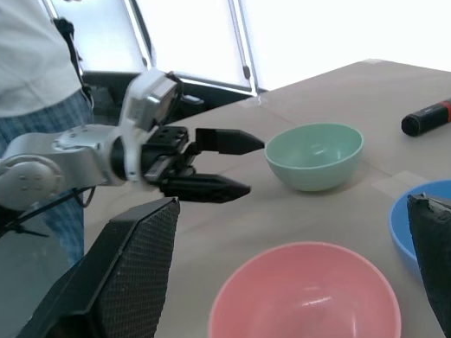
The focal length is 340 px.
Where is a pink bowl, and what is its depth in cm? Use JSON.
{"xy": [308, 309], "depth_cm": 29.4}
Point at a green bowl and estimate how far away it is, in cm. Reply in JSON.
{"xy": [312, 157], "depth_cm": 50.0}
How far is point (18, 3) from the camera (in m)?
0.895
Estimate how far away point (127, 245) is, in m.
0.069
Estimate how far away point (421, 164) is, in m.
0.450
